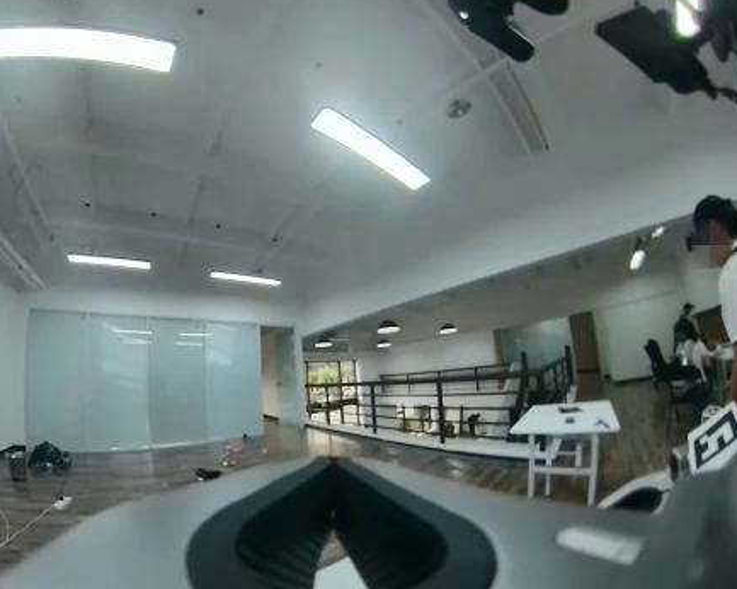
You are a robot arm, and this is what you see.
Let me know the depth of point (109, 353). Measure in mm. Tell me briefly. The distance from the camera to point (109, 353) is 2665 millimeters.
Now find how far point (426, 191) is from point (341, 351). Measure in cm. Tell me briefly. The distance from point (341, 351) to point (426, 191) is 327.2 centimeters.
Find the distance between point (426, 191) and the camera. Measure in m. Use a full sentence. The estimated depth of point (426, 191) from the camera is 3.496 meters.
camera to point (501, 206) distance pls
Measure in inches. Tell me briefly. Point (501, 206) has a depth from the camera of 111.1 inches.
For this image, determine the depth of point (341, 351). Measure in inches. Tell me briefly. Along the camera's viewing axis, point (341, 351) is 199.7 inches out.
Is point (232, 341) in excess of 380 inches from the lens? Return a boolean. False
